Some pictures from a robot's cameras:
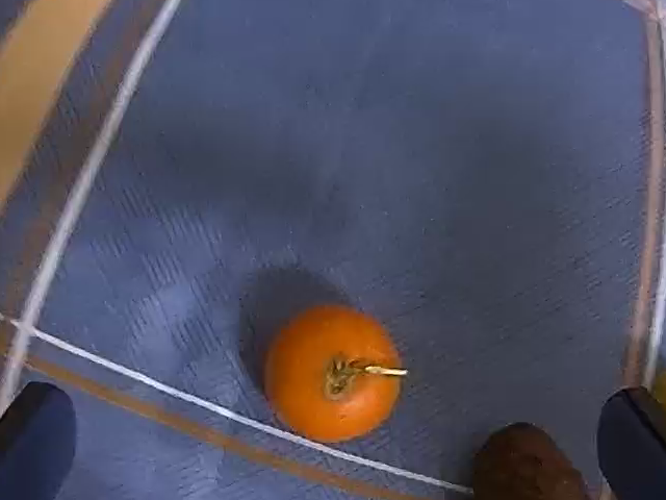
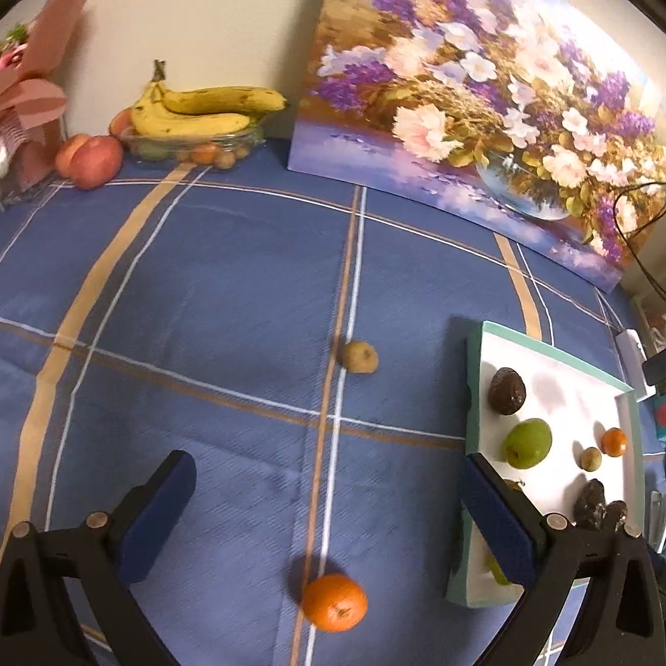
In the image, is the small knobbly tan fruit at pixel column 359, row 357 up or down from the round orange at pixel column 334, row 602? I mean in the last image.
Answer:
up
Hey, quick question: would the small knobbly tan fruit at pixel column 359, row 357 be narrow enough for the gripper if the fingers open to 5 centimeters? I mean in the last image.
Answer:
yes
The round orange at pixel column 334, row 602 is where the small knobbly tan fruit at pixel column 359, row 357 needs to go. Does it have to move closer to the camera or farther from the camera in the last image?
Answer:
closer
